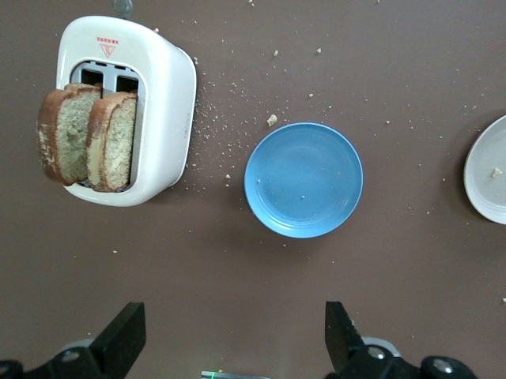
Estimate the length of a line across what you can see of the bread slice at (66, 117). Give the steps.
Physical size ~ 10.3 cm
Endpoints: (56, 181), (73, 83)
Size in the image = sqrt((73 - 56)**2 + (181 - 83)**2) = 99 px
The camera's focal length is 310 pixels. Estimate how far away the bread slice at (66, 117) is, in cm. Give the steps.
Depth = focal length * physical size / size in the image = 310 * 10.3 / 99 = 32.3 cm
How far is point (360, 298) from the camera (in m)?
0.589
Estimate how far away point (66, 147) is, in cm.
31.4
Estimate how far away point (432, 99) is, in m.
0.497
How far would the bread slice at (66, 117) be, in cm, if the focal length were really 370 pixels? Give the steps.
Depth = focal length * physical size / size in the image = 370 * 10.3 / 99 = 38.5 cm
